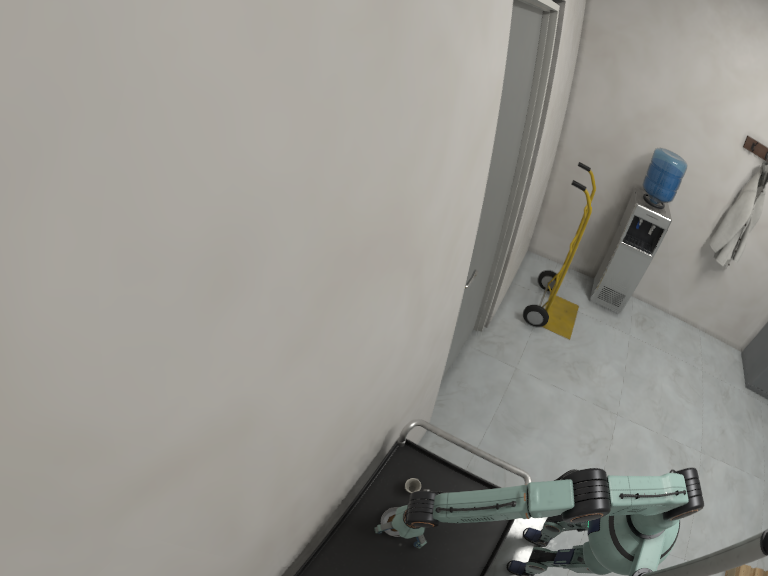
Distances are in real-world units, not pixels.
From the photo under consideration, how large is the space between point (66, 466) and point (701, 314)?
382.6cm

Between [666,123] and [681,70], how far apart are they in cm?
41.9

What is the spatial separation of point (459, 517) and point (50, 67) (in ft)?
2.769

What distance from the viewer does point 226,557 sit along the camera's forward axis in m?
0.467

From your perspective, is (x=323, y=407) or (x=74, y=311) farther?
(x=323, y=407)

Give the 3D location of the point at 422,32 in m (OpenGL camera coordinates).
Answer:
(0.048, 0.321, -0.377)

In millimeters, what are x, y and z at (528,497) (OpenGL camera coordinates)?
(278, -403, -580)

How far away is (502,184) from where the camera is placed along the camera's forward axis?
1516 mm

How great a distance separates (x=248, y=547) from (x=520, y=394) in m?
1.967

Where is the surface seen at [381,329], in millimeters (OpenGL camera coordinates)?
(-5, -76, -664)

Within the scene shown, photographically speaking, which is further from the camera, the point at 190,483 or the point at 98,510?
the point at 190,483

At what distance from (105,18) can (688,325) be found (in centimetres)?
384.1

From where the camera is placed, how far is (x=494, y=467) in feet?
5.887

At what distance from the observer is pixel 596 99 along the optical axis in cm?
206.1

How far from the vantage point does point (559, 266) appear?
3046mm

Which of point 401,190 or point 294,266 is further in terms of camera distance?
point 401,190

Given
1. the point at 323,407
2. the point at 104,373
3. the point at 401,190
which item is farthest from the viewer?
the point at 323,407

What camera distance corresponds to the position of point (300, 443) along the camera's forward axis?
0.553 m

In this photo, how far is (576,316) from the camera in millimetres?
2604

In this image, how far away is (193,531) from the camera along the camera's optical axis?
1.193ft

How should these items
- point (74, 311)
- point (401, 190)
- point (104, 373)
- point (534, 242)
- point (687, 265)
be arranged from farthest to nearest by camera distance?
point (534, 242)
point (687, 265)
point (401, 190)
point (104, 373)
point (74, 311)

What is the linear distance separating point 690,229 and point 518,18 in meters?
2.373

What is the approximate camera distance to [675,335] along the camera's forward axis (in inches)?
95.97
